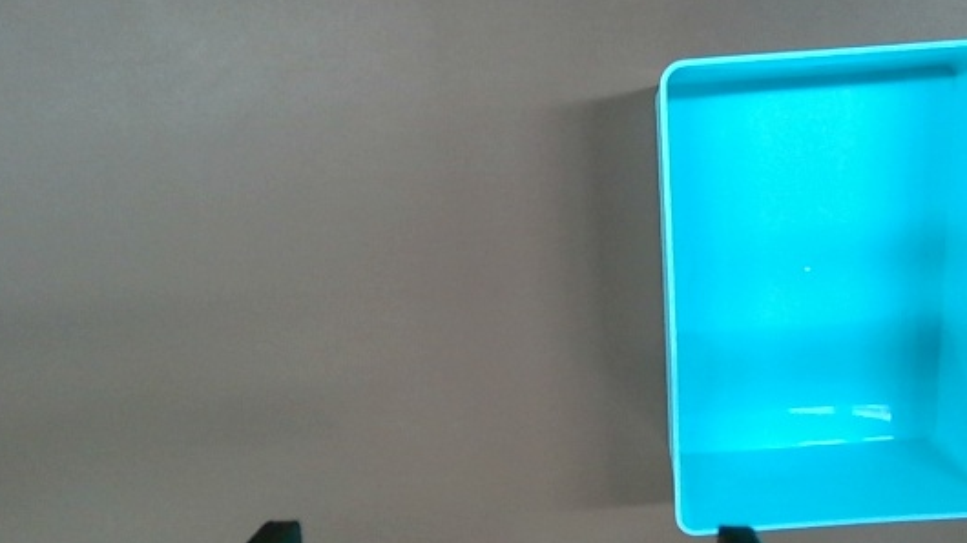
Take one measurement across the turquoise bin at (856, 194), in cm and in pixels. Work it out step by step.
Physical span ≈ 31.9 cm
Opposite edges: (858, 48), (877, 521)
Span in the image = √((877 − 858)² + (521 − 48)²) = 473 px
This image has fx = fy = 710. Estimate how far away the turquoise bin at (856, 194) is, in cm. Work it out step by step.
Distance from the camera = focal length × physical span / span in the image = 710 × 31.9 / 473 = 47.9 cm
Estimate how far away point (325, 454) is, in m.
0.580
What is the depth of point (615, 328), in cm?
55.4
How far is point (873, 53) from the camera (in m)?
0.435
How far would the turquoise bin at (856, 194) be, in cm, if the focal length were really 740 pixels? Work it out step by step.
Distance from the camera = focal length × physical span / span in the image = 740 × 31.9 / 473 = 49.9 cm
